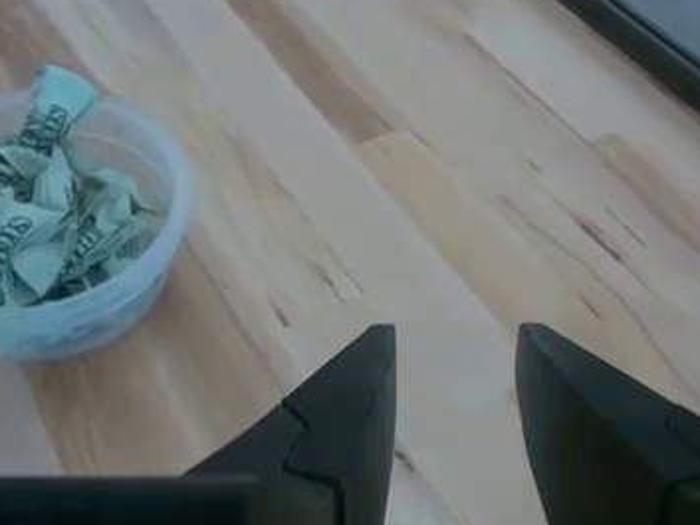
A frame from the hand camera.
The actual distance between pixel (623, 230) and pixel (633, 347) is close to 7.1cm.
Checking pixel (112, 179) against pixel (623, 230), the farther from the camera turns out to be pixel (623, 230).
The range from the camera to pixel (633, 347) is 28.6cm.
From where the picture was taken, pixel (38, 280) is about 20.5cm away.
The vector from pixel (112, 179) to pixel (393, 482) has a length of 15.1cm.
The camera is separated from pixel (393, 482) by 23.9cm.
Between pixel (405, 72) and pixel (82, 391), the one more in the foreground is pixel (82, 391).
